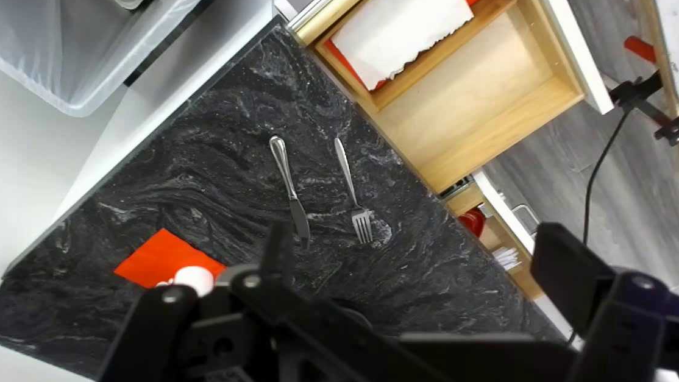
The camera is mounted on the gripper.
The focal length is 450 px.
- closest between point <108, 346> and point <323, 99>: point <323, 99>
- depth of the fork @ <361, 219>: 721 mm
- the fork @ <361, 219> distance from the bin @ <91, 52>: 587 mm
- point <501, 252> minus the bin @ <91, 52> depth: 317 mm
